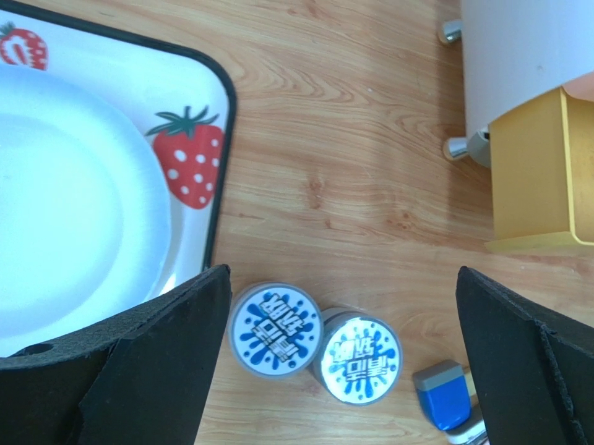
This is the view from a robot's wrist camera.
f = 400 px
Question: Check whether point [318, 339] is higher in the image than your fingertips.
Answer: No.

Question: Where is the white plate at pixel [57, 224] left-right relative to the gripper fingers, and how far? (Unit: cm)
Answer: Just about 21 cm to the left.

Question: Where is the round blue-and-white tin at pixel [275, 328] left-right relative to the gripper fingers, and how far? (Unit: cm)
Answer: Just about 5 cm to the left.

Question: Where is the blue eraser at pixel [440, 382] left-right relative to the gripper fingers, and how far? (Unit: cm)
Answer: Just about 9 cm to the right.

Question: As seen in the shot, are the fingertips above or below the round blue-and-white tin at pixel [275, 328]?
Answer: In the shot, the fingertips are above the round blue-and-white tin at pixel [275, 328].

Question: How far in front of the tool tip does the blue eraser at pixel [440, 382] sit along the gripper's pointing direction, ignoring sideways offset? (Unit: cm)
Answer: 4 cm along the approach axis.

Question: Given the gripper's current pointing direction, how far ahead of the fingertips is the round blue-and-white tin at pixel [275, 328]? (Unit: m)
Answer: It's 0.04 m.

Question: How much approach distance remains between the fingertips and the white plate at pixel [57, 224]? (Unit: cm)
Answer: 10 cm.

